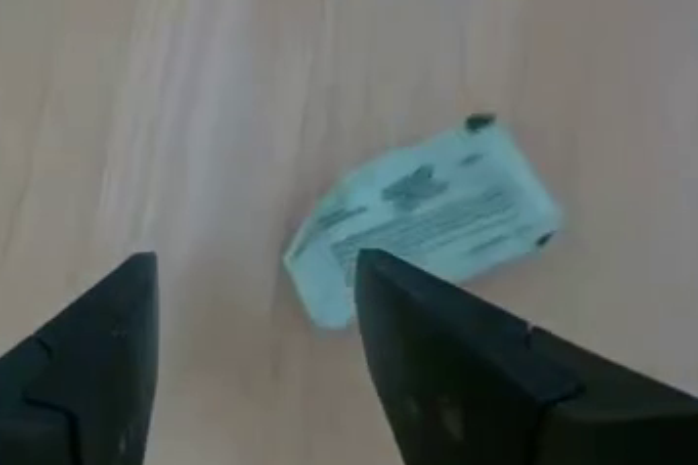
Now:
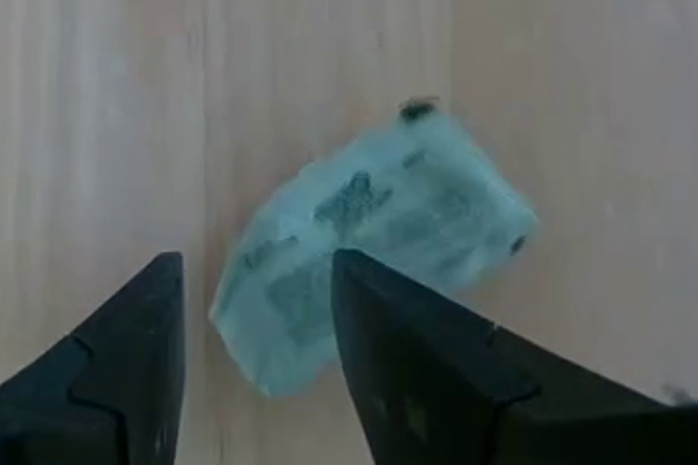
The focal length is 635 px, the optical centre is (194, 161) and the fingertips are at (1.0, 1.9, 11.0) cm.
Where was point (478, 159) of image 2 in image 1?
[521, 167]
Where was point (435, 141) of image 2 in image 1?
[489, 148]
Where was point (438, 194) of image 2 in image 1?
[485, 190]
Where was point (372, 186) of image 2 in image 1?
[433, 177]
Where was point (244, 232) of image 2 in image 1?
[324, 197]
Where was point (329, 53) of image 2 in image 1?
[413, 62]
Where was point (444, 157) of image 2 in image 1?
[495, 162]
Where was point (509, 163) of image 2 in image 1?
[548, 170]
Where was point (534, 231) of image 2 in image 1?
[560, 230]
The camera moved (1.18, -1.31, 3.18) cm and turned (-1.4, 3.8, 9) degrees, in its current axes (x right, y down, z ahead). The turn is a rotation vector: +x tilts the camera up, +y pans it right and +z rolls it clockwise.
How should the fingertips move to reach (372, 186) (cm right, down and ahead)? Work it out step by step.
Match in image 1: (433, 177)
Lens distortion: small
Without the rotation = (433, 177) rotated by (1.4, -3.8, -9) degrees = (385, 128)
Shift in y = 128 − 186 = -58 px
Pixels from centre = 128 − 161 = -33 px
Depth = (focal length × move down − pixels from centre × move ahead) ÷ shift = (635 × (-1.31) − (-33) × 3.18) ÷ (-58) = (-831.85 − (-104.94)) ÷ (-58) = -726.91 ÷ (-58) = 12.5 cm
Right of the camera = (x − centre x) × depth ÷ focal length = (372 − 194) × 12.5 ÷ 635 = 3.5 cm
Down from the camera = (y − centre y) × depth ÷ focal length = (186 − 161) × 12.5 ÷ 635 = 0.5 cm
Offset = (right, down, depth) − fingertips = (3.5, 0.5, 12.5) − (1.0, 1.9, 11.0) = (2.5, -1.4, 1.5) cm
Between the fingers? no
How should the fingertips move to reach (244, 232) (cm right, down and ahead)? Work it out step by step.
Match in image 1: (324, 197)
Lens distortion: small
Without the rotation = (324, 197) rotated by (1.4, -3.8, -9) degrees = (283, 164)
Shift in y = 164 − 232 = -68 px
Pixels from centre = 164 − 161 = 3 px
Depth = (focal length × move down − pixels from centre × move ahead) ÷ shift = (635 × (-1.31) − 3 × 3.18) ÷ (-68) = (-831.85 − 9.54) ÷ (-68) = -841.39 ÷ (-68) = 12.4 cm
Right of the camera = (x − centre x) × depth ÷ focal length = (244 − 194) × 12.4 ÷ 635 = 1.0 cm
Down from the camera = (y − centre y) × depth ÷ focal length = (232 − 161) × 12.4 ÷ 635 = 1.4 cm
Offset = (right, down, depth) − fingertips = (1.0, 1.4, 12.4) − (1.0, 1.9, 11.0) = (0.0, -0.5, 1.4) cm
Between the fingers? no
